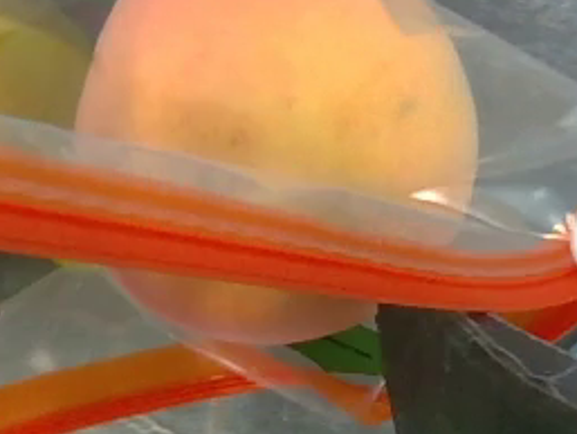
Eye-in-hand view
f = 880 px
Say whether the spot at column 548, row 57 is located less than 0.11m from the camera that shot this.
Nope.
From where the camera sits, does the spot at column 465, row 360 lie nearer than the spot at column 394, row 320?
Yep.
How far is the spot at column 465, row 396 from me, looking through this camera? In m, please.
0.109m.
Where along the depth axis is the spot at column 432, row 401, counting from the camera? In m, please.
0.123m.
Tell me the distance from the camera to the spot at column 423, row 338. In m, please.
0.128m.
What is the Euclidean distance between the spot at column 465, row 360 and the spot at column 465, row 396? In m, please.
0.004m.
